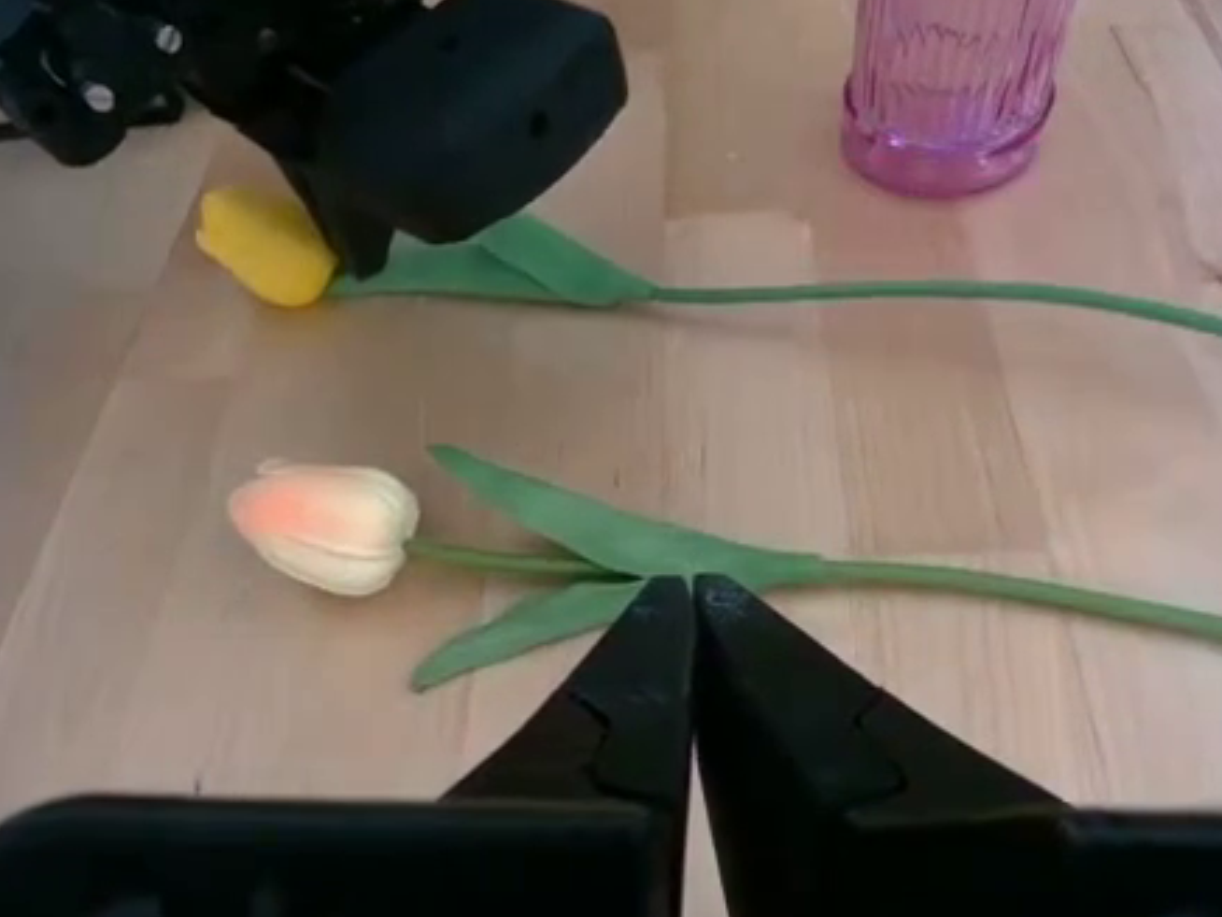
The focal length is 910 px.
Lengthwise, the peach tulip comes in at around 5 centimeters.
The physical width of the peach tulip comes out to 3 centimeters.
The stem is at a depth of 27 centimeters.
